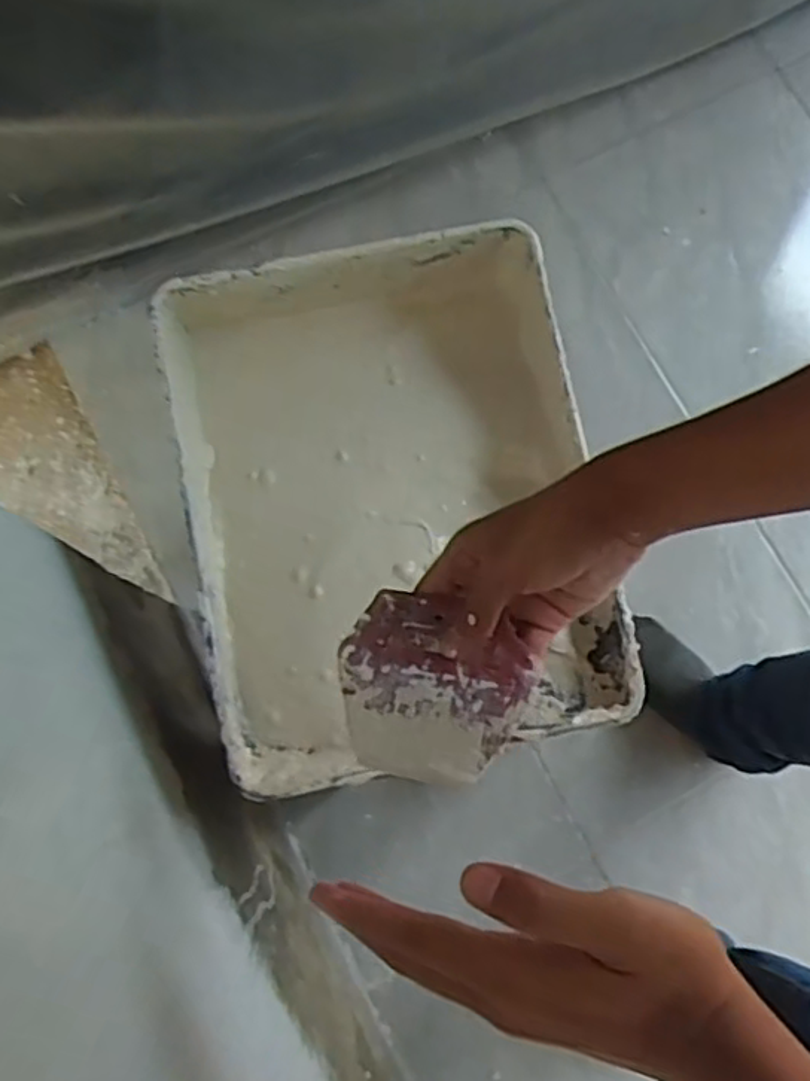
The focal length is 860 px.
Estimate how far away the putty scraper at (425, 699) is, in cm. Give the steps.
Endpoints: (338, 681), (537, 681)
Real span ≈ 10.1 cm
Span in the image = 537 - 338 = 199 px
Depth = focal length × real span / span in the image = 860 × 10.1 / 199 = 43.6 cm
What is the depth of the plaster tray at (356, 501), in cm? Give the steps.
Endpoints: (247, 268), (364, 782)
Real span ≈ 36.6 cm
Span in the image = √((364 - 247)² + (782 - 268)²) = 527 px
Depth = focal length × real span / span in the image = 860 × 36.6 / 527 = 59.7 cm
